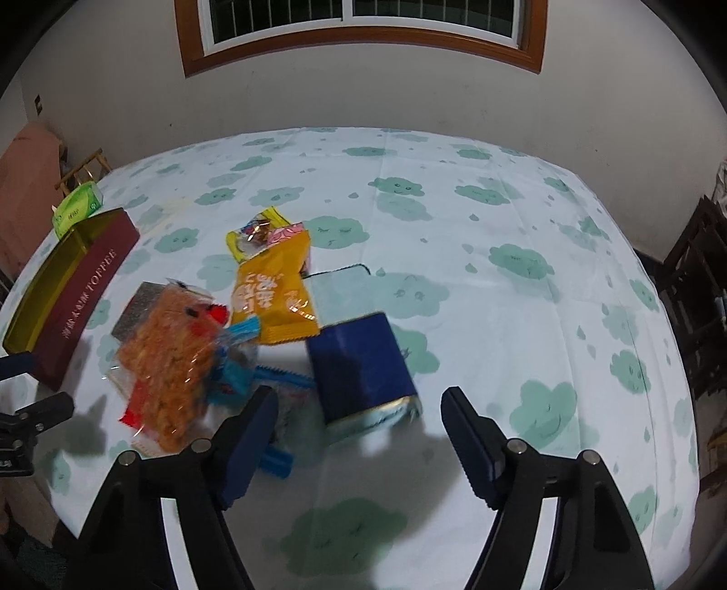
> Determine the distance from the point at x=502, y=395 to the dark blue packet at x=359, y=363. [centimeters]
9.7 centimetres
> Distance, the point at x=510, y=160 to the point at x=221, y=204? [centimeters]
47.1 centimetres
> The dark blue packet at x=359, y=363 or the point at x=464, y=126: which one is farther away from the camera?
The point at x=464, y=126
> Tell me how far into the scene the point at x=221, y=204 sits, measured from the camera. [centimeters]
30.1 centimetres
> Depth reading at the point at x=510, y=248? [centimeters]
24.3 centimetres
